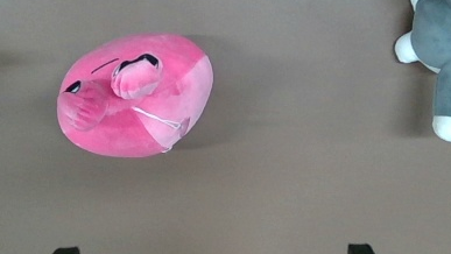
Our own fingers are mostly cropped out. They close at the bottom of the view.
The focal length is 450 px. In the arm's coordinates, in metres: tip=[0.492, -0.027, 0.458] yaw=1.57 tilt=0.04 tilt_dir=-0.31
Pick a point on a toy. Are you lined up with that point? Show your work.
Toy: at (134, 93)
Going straight down, the gripper lands at: (238, 80)
Offset right in the image ≈ -0.095 m
Offset up in the image ≈ 0.015 m (measured in the arm's xy plane; from this camera angle, the point appears below the landing spot)
Image right, in the arm's axes = (cos(yaw), sin(yaw)) = (cos(1.57), sin(1.57)) = (0.001, 1.000)
Image up, in the arm's axes = (-sin(yaw), cos(yaw)) = (-1.000, 0.001)
Move = offset right × image right + offset up × image up = -0.095 × (0.001, 1.000) + 0.015 × (-1.000, 0.001) = (-0.015, -0.095) m
Goal = tip + move = (0.492, -0.027) + (-0.015, -0.095) = (0.477, -0.122) m
Length of the move = √((-0.015)² + (-0.095)²) = 0.096 m
Lined up (within 0.02 m)? 0.096 ≥ 0.02, so no
